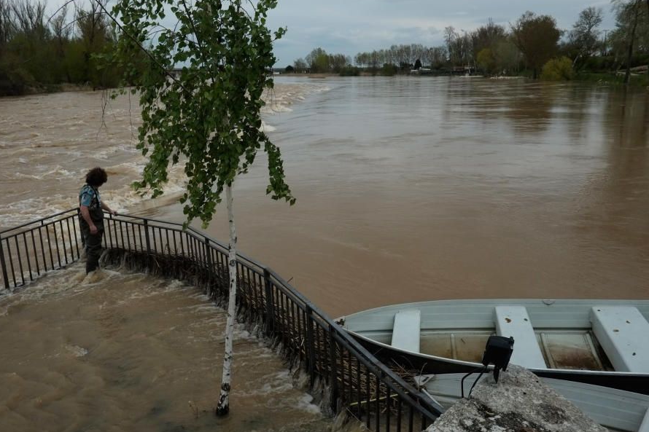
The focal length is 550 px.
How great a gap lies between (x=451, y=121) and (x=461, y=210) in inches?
871

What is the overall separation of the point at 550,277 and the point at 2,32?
281 ft

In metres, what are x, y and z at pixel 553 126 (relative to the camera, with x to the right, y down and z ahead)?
(13.24, -5.18, 32.18)

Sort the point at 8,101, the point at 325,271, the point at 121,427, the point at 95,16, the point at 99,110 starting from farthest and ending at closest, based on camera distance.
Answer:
1. the point at 8,101
2. the point at 99,110
3. the point at 325,271
4. the point at 121,427
5. the point at 95,16

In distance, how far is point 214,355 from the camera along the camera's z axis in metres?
6.67

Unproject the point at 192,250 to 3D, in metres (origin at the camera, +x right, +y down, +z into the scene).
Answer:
(-2.07, 0.55, 8.63)

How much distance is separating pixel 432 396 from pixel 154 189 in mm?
3394

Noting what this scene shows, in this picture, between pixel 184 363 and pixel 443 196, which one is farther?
pixel 443 196

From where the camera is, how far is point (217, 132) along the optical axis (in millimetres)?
4404

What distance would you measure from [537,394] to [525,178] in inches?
704

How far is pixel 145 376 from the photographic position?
6.18 meters

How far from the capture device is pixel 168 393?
5835 mm

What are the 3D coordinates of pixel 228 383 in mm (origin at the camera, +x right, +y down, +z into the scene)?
(-920, 1608, 5241)

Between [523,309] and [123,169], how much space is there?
17.9 meters

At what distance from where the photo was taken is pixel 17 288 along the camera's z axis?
29.3 feet

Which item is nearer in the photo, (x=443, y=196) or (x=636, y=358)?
(x=636, y=358)

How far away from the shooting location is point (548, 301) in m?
7.42

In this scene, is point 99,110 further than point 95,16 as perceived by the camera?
Yes

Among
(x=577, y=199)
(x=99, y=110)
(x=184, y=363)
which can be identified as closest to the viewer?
(x=184, y=363)

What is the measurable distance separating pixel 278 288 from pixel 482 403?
12.4 ft

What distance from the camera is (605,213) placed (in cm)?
1512

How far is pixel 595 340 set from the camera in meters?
6.88

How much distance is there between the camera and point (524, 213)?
49.7 feet
